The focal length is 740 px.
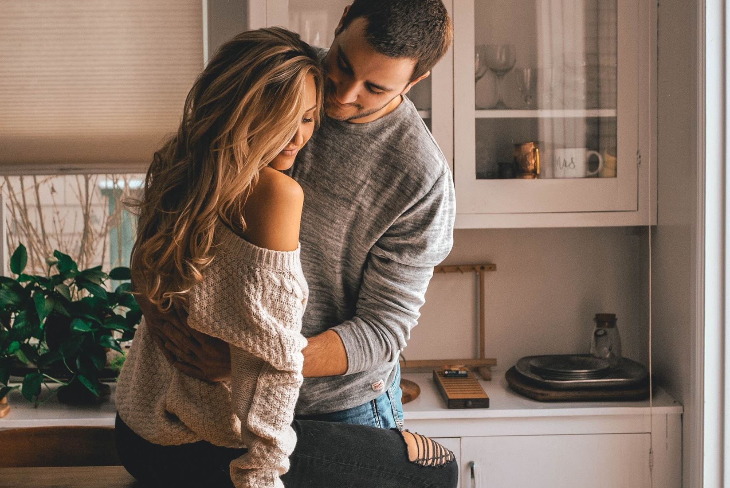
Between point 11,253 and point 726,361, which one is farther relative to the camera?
point 11,253

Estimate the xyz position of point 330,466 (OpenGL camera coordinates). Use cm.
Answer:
(-5, -35, -115)

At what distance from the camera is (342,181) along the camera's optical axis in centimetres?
144

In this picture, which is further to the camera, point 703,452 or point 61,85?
point 61,85

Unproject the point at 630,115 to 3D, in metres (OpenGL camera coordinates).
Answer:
(0.76, 0.37, -2.12)

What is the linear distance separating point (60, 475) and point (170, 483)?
22cm

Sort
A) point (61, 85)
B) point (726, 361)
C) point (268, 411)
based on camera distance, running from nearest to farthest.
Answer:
point (268, 411) → point (726, 361) → point (61, 85)

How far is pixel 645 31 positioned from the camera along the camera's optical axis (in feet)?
6.89

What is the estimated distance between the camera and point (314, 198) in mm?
1459

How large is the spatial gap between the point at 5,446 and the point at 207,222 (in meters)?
0.81

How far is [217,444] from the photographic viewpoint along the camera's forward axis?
1148 mm

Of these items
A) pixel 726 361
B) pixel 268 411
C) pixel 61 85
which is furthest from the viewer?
pixel 61 85

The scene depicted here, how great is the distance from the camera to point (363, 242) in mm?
1448

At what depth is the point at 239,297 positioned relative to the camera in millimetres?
1052

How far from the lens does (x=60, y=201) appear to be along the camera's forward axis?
97.1 inches

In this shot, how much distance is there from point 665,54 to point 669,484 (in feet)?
3.96

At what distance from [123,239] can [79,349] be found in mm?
570

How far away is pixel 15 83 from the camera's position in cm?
234

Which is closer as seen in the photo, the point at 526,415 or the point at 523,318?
the point at 526,415

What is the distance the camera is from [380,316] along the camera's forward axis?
1398 mm

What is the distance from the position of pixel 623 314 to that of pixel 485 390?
60 centimetres

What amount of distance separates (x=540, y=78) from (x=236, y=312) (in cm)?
140

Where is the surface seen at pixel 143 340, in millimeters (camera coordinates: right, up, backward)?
(-368, -161, -1223)
